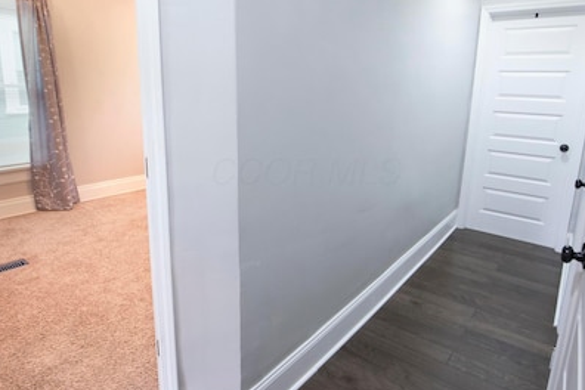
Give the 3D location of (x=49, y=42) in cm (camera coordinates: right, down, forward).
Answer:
(-238, -152, 361)

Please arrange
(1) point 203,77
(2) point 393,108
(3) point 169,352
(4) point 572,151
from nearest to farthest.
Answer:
1. (1) point 203,77
2. (3) point 169,352
3. (2) point 393,108
4. (4) point 572,151

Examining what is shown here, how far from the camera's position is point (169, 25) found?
3.63ft

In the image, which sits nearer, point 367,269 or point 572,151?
point 367,269

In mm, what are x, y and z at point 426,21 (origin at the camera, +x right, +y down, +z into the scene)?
(865, -1124, 2262)

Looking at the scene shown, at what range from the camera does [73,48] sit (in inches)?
153

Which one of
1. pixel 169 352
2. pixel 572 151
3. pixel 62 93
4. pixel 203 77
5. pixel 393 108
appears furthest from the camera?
pixel 62 93

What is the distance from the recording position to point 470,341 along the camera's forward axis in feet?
6.84

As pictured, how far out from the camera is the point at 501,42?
10.4ft

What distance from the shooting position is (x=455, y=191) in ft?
11.7

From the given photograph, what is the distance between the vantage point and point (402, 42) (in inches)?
80.6

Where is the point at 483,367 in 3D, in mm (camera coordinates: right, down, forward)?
(982, 870, 1905)

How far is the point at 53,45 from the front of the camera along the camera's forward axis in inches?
146

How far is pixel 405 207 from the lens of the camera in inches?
99.6

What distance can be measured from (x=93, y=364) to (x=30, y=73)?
9.95 feet

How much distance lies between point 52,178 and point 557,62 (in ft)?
16.2

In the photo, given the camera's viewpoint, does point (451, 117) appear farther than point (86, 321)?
Yes

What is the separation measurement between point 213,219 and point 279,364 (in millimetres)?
788

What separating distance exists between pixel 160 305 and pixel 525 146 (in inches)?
131

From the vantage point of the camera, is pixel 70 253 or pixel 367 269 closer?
pixel 367 269

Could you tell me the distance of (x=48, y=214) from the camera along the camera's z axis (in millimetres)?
3906

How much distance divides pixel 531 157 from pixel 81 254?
156 inches

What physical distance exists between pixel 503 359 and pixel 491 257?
130 cm
